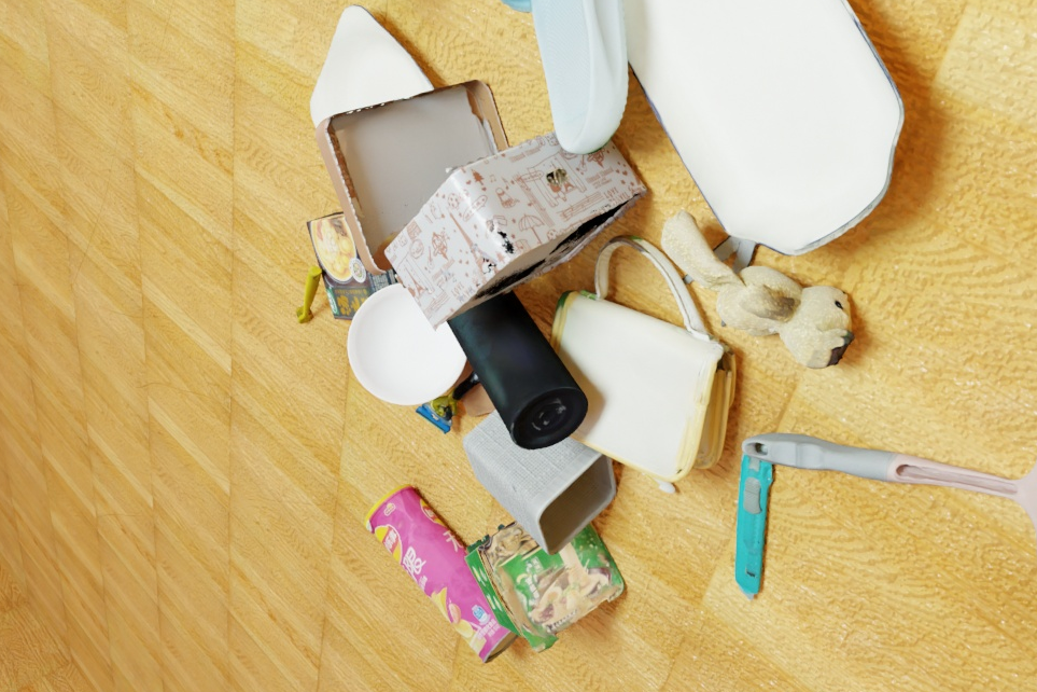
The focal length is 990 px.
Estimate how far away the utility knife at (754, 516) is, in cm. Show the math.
Opposite edges: (758, 458), (743, 593)
Real span across the view ≈ 11.1 cm
Apparent span = √((758 − 743)² + (593 − 458)²) = 136 px
Distance = focal length × real span / apparent span = 990 × 11.1 / 136 = 80.8 cm
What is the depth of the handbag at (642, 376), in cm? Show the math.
Opposite edges: (644, 239), (644, 473)
Real span across the view ≈ 19.2 cm
Apparent span = 473 − 239 = 234 px
Distance = focal length × real span / apparent span = 990 × 19.2 / 234 = 81.2 cm
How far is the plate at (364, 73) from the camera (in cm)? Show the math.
Opposite edges: (312, 122), (432, 82)
Real span across the view ≈ 12.2 cm
Apparent span = √((432 − 312)² + (122 − 82)²) = 126 px
Distance = focal length × real span / apparent span = 990 × 12.2 / 126 = 95.9 cm
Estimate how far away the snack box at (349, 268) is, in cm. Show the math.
Opposite edges: (316, 218), (351, 320)
Real span across the view ≈ 11.4 cm
Apparent span = √((351 − 316)² + (320 − 218)²) = 108 px
Distance = focal length × real span / apparent span = 990 × 11.4 / 108 = 104.5 cm
